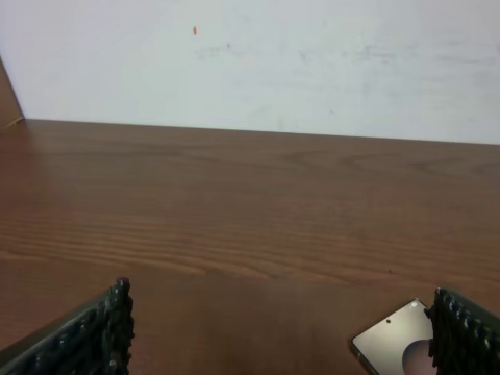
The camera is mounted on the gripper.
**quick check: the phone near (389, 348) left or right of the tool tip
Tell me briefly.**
Right, that's it.

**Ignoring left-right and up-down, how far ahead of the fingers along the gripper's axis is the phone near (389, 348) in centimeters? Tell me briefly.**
Looks like 10.5cm.

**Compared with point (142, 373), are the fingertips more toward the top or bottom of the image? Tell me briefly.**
The fingertips are nearer the top of the image than point (142, 373).

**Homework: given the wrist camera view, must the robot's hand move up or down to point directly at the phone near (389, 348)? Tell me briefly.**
Shift down, then it points at the phone near (389, 348).

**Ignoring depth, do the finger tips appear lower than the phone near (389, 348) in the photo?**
No.

